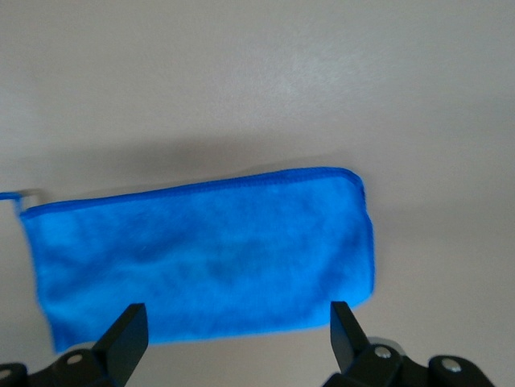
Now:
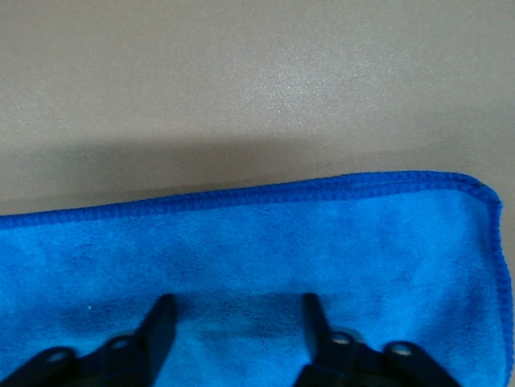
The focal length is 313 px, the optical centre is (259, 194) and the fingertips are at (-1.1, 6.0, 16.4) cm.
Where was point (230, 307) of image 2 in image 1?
[222, 246]
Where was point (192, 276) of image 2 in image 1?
[201, 229]
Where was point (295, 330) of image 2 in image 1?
[259, 258]
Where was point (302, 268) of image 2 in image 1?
[261, 222]
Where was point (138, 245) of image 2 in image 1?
[170, 213]
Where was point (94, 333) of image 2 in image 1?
[148, 261]
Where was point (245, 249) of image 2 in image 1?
[229, 213]
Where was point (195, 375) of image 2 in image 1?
[204, 285]
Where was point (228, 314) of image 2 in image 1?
[221, 249]
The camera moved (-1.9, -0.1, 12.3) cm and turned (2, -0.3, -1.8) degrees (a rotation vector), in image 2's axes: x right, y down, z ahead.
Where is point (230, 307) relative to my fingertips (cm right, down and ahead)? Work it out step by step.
In image 1: (222, 246)
Lens distortion: small
Corrected for the turn = (222, 246) rotated by (-2, 0.3, 1.8) degrees = (222, 256)
Shift in y = 256 - 307 = -51 px
Pixels from centre = 256 - 194 = 62 px
Depth = (focal length * move down - pixels from centre * move ahead) / shift = (313 * (-0.1) - 62 * 12.3) / (-51) = (-31.3 - 762.6) / (-51) = -793.9 / (-51) = 15.6 cm
Right of the camera = (x - centre x) * depth / focal length = (230 - 259) * 15.6 / 313 = -1.4 cm
Down from the camera = (y - centre y) * depth / focal length = (307 - 194) * 15.6 / 313 = 5.6 cm
Offset = (right, down, depth) - fingertips = (-1.4, 5.6, 15.6) - (-1.1, 6.0, 16.4) = (-0.3, -0.4, -0.8) cm
Between the fingers? yes
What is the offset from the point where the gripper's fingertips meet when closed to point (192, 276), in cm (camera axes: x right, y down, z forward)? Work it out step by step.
In image 1: (201, 229)
Lens distortion: small
Corrected for the turn = (201, 229) rotated by (-2, 0.3, 1.8) degrees = (201, 238)
Shift in y = 238 - 276 = -38 px
Pixels from centre = 238 - 194 = 44 px
Depth = (focal length * move down - pixels from centre * move ahead) / shift = (313 * (-0.1) - 44 * 12.3) / (-38) = (-31.3 - 541.2) / (-38) = -572.5 / (-38) = 15.1 cm
Right of the camera = (x - centre x) * depth / focal length = (192 - 259) * 15.1 / 313 = -3.2 cm
Down from the camera = (y - centre y) * depth / focal length = (276 - 194) * 15.1 / 313 = 4.0 cm
Offset = (right, down, depth) - fingertips = (-3.2, 4.0, 15.1) - (-1.1, 6.0, 16.4) = (-2.1, -2.0, -1.3) cm
Between the fingers? no
